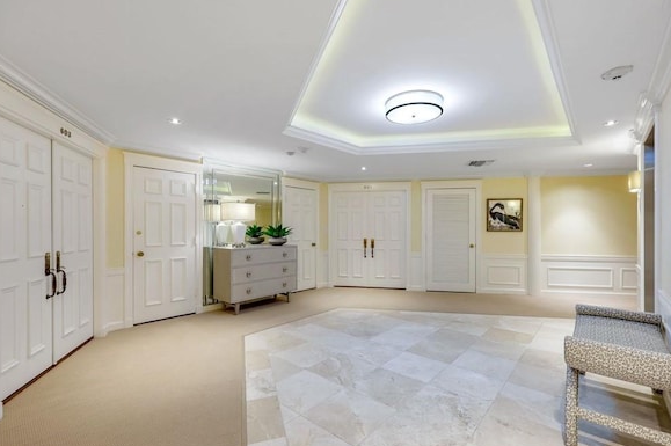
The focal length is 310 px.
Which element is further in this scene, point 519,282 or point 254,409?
point 519,282

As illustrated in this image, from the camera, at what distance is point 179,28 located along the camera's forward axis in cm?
170

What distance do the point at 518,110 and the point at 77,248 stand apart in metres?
4.68

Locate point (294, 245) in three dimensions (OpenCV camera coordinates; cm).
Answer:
(-74, 41, 580)

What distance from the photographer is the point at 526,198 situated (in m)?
5.62

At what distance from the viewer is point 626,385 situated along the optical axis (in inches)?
93.4

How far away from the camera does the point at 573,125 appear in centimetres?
308

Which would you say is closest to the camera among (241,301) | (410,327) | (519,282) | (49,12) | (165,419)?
(49,12)

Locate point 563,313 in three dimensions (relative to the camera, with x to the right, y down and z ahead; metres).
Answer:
(3.27, 1.30, 4.31)

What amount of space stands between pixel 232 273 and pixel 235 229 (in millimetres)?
720

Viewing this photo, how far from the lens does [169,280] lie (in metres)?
4.29

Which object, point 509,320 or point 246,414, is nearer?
point 246,414

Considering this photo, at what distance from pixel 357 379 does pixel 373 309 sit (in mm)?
2203

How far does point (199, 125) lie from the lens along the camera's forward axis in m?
3.22

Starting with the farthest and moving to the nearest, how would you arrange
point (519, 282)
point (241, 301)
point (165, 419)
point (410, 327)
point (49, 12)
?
1. point (519, 282)
2. point (241, 301)
3. point (410, 327)
4. point (165, 419)
5. point (49, 12)

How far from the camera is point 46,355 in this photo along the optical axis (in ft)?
9.01

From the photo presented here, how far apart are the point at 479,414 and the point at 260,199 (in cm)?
433

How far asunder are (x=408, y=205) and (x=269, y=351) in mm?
4130

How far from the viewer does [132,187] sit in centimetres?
398

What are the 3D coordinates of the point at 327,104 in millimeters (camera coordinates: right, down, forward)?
(-76, -1175, 3119)

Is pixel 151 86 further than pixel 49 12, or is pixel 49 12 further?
pixel 151 86

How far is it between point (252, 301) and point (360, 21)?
4.35 metres

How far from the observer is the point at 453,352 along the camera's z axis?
297cm
